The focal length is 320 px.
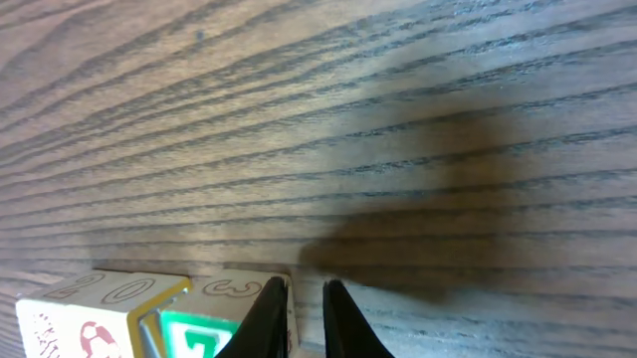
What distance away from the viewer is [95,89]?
133 millimetres

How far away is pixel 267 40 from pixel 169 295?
0.10 metres

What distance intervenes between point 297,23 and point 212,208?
0.07 meters

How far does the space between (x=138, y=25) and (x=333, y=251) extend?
0.11 metres

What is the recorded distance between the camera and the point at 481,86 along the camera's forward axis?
8.3cm

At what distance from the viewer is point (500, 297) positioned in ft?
0.29

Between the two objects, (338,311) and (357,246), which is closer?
(338,311)

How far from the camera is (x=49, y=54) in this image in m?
0.14

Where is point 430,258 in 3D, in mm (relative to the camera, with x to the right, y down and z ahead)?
(34, 24, 94)

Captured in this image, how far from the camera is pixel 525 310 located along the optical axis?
0.09 metres

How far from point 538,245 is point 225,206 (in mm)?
98

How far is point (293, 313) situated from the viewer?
0.07 meters

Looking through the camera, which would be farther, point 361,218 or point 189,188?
point 189,188

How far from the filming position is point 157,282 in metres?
0.12

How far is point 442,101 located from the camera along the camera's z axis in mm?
87

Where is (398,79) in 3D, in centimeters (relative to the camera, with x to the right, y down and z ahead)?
(2.3, -2.7, 9.0)

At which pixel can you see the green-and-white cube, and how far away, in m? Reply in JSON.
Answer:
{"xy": [204, 323], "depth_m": 0.089}

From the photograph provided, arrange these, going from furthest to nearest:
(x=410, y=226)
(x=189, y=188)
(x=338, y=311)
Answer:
(x=189, y=188), (x=410, y=226), (x=338, y=311)
